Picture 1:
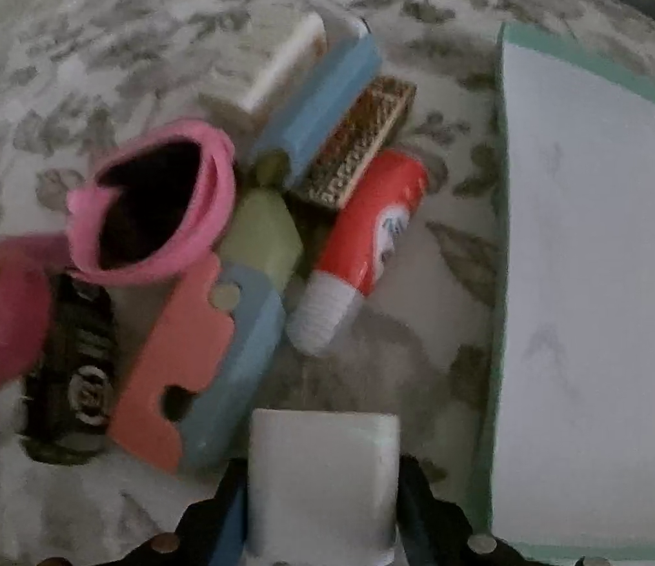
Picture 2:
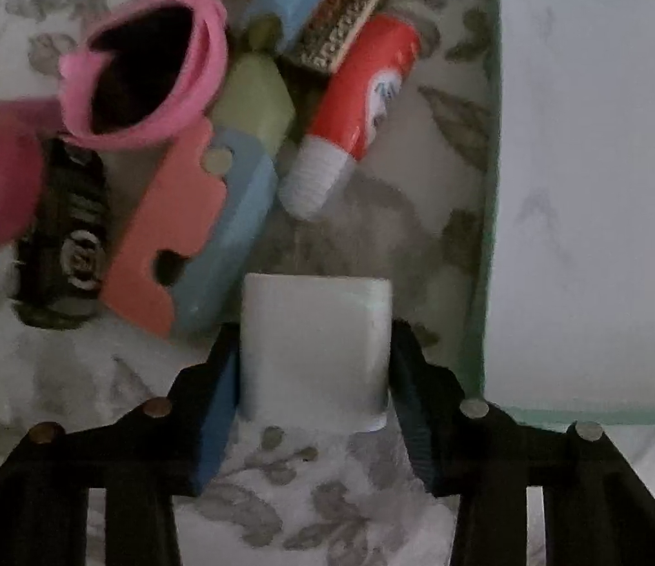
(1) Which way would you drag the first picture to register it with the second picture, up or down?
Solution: up
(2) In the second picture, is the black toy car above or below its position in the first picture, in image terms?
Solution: above
